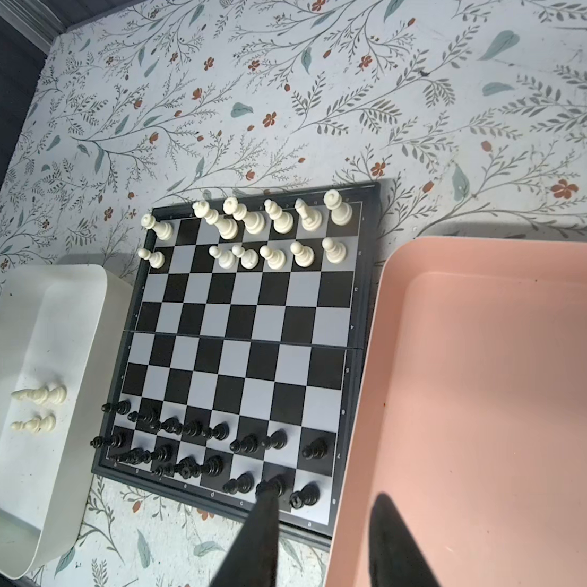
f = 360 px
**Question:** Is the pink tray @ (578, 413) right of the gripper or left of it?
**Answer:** right

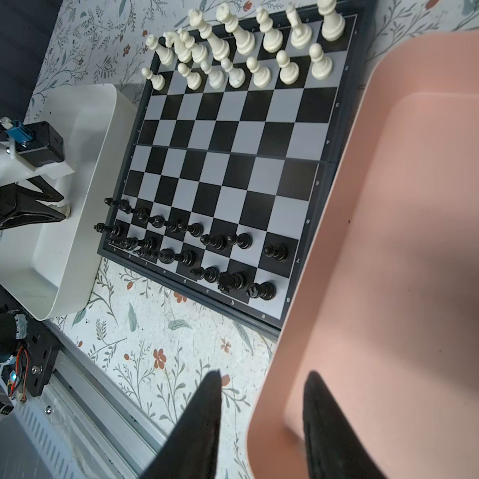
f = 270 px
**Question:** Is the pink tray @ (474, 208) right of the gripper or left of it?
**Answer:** right

